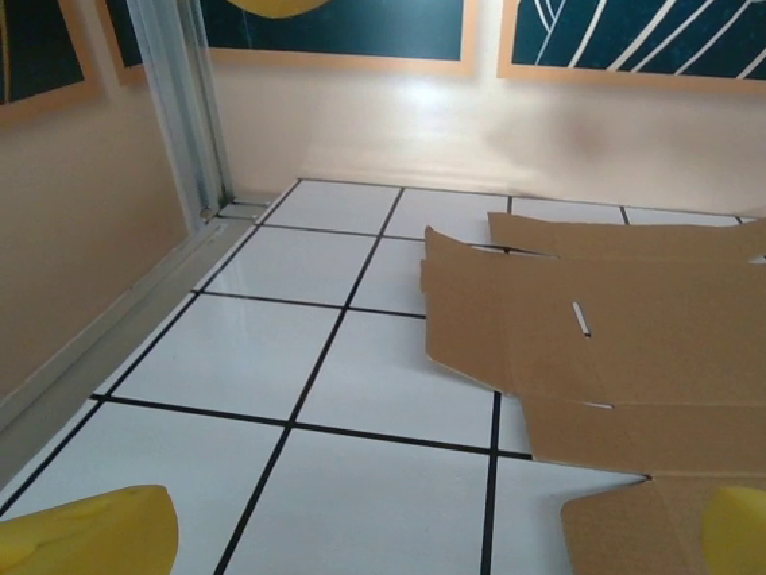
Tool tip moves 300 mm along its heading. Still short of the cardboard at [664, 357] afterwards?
No
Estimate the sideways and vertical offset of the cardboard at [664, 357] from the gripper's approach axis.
Right by 134 mm, then down by 85 mm
